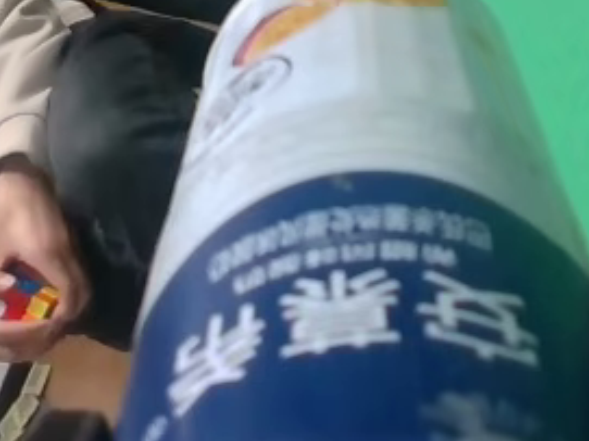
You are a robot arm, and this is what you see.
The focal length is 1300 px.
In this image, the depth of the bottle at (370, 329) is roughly 0.09 m.
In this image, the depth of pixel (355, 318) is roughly 0.10 m.
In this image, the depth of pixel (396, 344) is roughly 0.09 m.
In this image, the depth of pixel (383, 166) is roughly 0.11 m.
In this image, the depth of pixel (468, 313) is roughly 0.10 m.
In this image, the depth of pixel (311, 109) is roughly 0.12 m.
